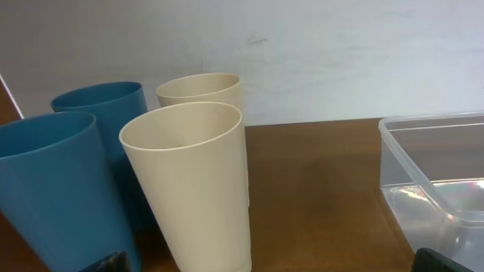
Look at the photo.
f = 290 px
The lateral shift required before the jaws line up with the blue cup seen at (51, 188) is 162 mm to the left.
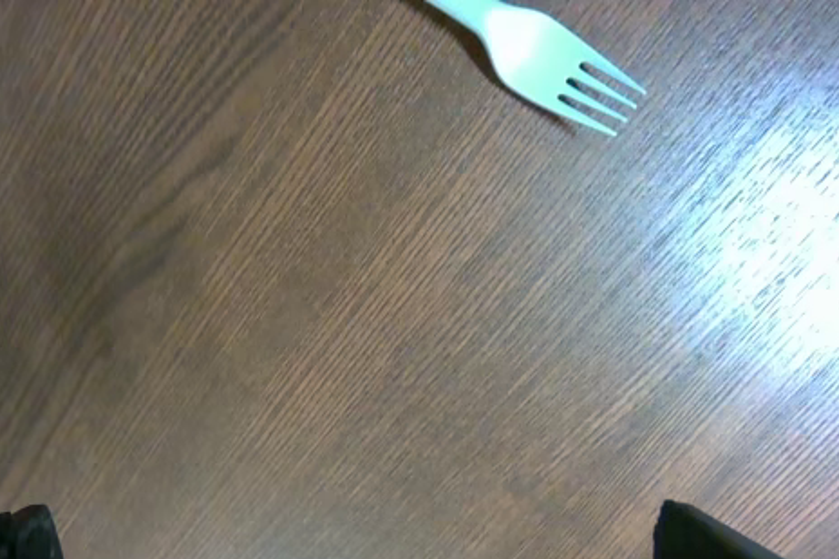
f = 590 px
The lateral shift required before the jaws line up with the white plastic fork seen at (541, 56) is 69 mm to the right.
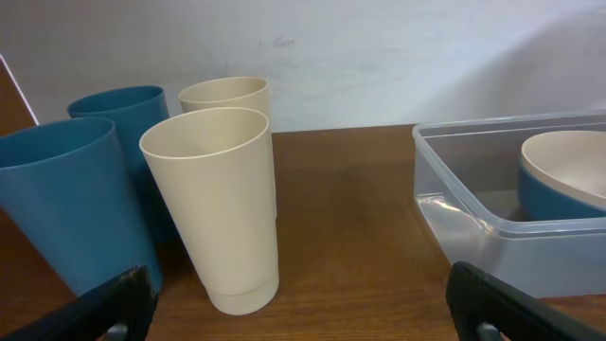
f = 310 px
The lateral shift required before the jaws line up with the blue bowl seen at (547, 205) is 232 mm to the right.
